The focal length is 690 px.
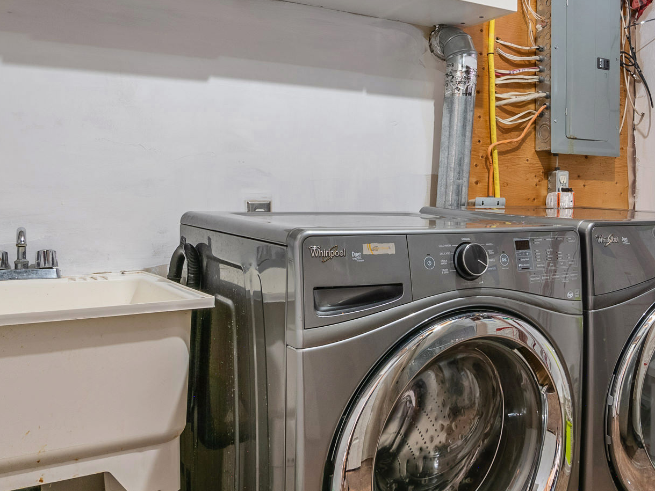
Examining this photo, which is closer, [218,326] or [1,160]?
[218,326]

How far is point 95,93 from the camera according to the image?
2.04m

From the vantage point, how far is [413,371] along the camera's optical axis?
1.26 metres

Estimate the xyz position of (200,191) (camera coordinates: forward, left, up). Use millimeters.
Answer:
(2165, 368, 164)

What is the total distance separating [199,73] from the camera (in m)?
2.16

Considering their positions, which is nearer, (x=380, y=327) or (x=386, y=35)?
(x=380, y=327)

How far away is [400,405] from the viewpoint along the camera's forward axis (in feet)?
4.68

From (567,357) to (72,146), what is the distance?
1439mm

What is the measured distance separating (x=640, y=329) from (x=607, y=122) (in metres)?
1.52

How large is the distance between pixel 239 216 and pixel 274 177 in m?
0.61

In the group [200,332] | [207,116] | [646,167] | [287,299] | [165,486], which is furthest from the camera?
[646,167]

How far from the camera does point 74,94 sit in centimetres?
201

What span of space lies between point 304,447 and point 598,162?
7.62 feet

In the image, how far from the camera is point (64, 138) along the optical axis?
2.01 meters

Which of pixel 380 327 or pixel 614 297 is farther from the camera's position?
pixel 614 297

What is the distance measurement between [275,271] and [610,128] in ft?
6.92

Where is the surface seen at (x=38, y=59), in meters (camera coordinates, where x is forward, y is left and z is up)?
(1.97, 0.76, 0.50)

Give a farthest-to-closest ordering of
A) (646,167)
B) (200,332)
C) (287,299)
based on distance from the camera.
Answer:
(646,167), (200,332), (287,299)

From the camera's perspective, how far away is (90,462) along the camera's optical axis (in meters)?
1.37

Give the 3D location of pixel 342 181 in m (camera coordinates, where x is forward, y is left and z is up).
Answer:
(2.40, -0.07, 0.22)

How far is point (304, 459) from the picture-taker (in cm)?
119

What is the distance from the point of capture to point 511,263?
138 cm

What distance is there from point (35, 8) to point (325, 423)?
1.44 m
